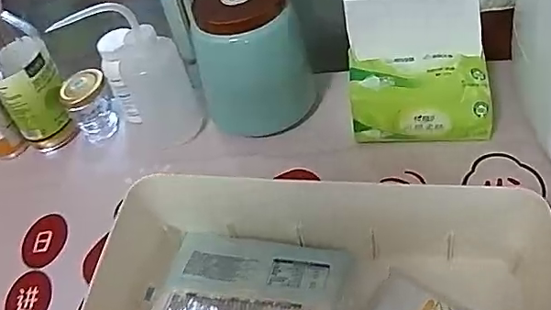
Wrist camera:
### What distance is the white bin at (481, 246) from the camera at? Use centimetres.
about 42.4 centimetres

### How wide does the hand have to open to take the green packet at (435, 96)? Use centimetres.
about 7.7 centimetres

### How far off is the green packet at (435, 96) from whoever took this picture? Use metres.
about 0.486 metres

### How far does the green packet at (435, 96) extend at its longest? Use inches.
about 5.0 inches

